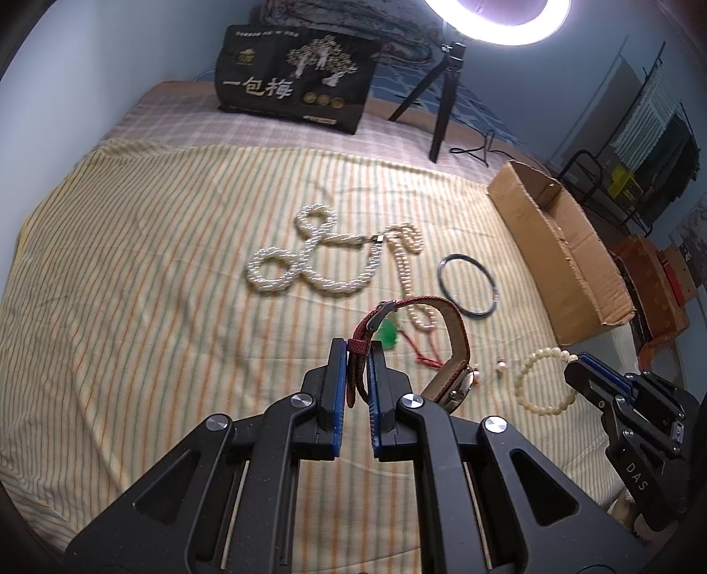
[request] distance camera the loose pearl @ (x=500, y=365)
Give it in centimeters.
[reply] 20.8cm
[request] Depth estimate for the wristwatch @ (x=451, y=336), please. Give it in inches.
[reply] 4.9in
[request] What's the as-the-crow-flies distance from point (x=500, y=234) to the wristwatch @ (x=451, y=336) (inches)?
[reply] 9.9in
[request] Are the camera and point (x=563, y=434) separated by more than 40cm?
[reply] no
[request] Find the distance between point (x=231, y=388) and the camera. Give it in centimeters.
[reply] 15.4cm
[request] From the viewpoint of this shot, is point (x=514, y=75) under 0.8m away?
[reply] no
